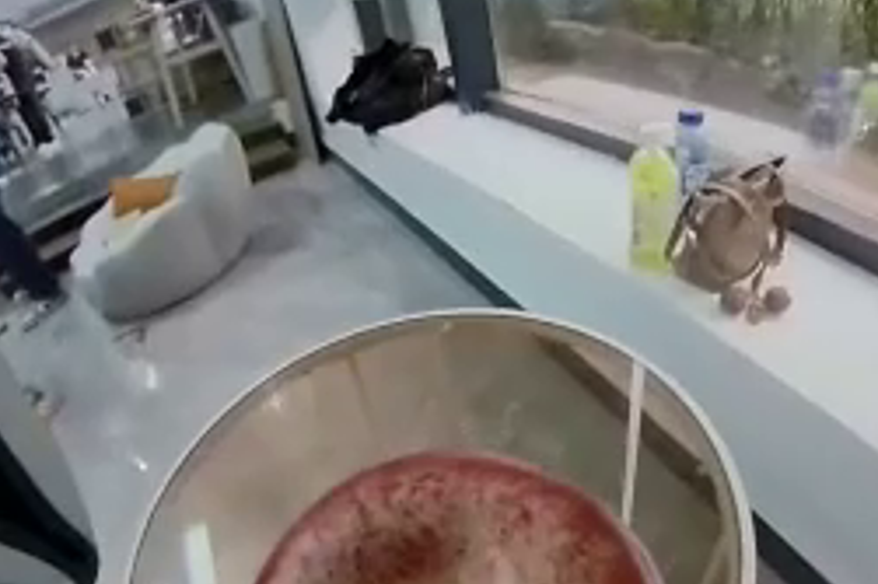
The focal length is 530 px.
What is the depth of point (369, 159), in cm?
206.9
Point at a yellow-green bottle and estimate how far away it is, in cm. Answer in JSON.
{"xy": [648, 169], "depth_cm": 71.7}
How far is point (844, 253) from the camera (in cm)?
73.5
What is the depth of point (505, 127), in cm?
148.4
